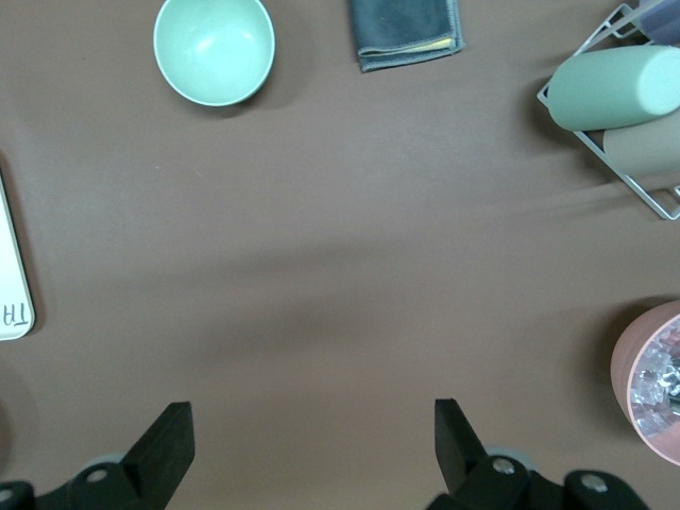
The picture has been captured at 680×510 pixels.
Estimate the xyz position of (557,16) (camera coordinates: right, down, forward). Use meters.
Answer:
(0.251, -0.281, 0.475)

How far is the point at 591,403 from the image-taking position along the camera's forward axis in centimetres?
54.2

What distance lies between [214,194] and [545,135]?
1.372ft

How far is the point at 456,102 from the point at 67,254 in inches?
21.45

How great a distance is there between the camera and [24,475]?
1.986 ft

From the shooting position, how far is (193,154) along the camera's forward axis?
522 mm

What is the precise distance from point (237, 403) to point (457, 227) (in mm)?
381

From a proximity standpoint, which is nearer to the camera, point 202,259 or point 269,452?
point 202,259

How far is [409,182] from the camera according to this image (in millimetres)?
512

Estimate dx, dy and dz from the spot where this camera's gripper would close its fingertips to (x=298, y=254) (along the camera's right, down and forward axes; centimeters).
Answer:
(-4.7, -6.3, 37.0)

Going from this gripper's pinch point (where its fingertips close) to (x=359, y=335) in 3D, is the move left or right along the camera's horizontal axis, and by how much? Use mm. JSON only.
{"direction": "right", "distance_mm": 33}

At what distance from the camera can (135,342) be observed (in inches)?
22.26

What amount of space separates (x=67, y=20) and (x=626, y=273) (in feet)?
2.52

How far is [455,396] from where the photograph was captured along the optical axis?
55.1 centimetres

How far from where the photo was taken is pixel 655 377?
0.48 meters

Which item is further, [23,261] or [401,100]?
[23,261]

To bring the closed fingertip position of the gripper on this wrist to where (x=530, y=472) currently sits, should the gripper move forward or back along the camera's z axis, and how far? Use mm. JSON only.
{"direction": "back", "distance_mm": 59}

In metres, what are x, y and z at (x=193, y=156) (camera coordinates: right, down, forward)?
(-0.190, -0.128, 0.523)

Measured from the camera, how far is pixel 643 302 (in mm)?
519

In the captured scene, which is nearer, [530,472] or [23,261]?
[530,472]

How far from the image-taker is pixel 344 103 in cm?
50.3

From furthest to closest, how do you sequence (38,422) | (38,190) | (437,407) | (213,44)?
(38,422) → (38,190) → (213,44) → (437,407)

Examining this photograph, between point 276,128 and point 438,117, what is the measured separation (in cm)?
19.9

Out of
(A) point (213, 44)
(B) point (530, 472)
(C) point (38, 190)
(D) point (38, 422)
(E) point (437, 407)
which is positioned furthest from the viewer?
(D) point (38, 422)

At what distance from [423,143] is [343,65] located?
13.6 centimetres

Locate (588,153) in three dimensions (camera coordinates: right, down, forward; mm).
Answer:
(298, -126, 495)

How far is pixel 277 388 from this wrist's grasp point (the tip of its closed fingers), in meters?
0.42
